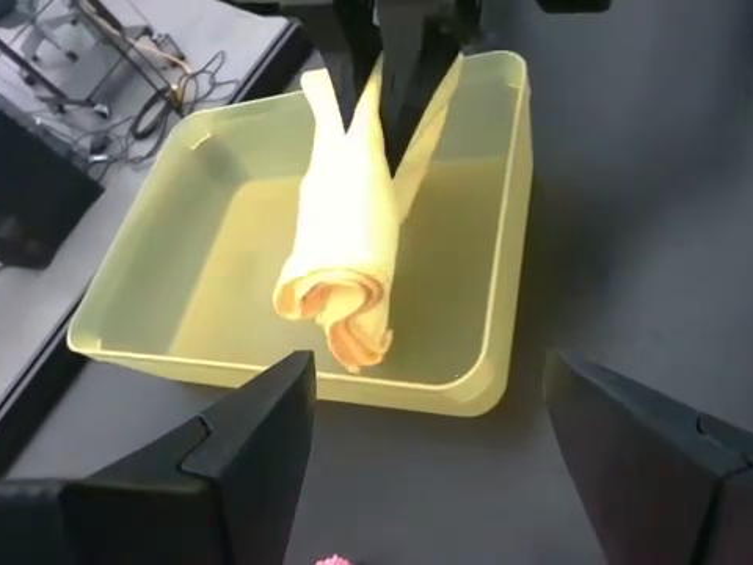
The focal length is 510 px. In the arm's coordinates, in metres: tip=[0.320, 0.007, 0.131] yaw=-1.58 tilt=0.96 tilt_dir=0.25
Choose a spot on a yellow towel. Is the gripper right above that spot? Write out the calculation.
Yellow towel: at (336, 281)
Where the gripper would land: (522, 491)
Offset right in the picture ≈ -0.047 m
Offset up in the picture ≈ 0.060 m
Picture right, in the arm's axes = (cos(yaw), sin(yaw)) = (cos(-1.58), sin(-1.58)) = (-0.009, -1.000)
Picture up, in the arm's axes = (-sin(yaw), cos(yaw)) = (1.000, -0.009)
Move = offset right × picture right + offset up × picture up = -0.047 × (-0.009, -1.000) + 0.060 × (1.000, -0.009) = (0.060, 0.046) m
Target = tip + move = (0.320, 0.007) + (0.060, 0.046) = (0.380, 0.053) m
Distance to move = √(0.060² + 0.046²) = 0.076 m
Lined up (within 0.02 m)? 0.076 ≥ 0.02, so no
